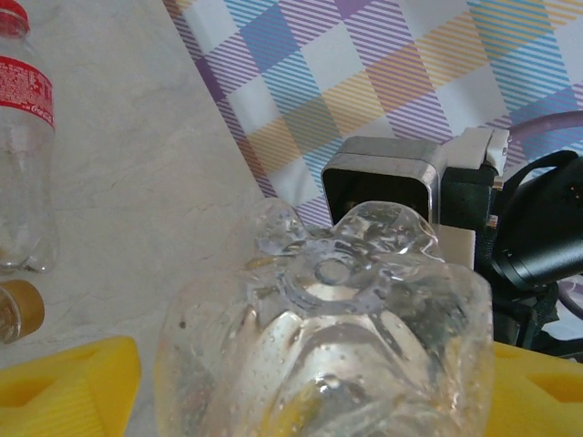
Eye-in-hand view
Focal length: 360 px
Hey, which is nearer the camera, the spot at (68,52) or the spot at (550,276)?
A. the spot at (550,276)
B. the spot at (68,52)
A. the spot at (550,276)
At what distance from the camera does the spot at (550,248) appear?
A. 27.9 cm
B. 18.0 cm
B. 18.0 cm
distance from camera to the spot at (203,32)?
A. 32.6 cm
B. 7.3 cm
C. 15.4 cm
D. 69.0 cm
D. 69.0 cm
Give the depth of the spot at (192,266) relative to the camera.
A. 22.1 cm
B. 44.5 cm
B. 44.5 cm
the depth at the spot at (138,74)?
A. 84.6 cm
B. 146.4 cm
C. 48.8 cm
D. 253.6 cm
C. 48.8 cm
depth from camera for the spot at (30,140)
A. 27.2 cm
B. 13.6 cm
A. 27.2 cm
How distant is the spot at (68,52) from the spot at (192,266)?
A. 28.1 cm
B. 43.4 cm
A. 28.1 cm
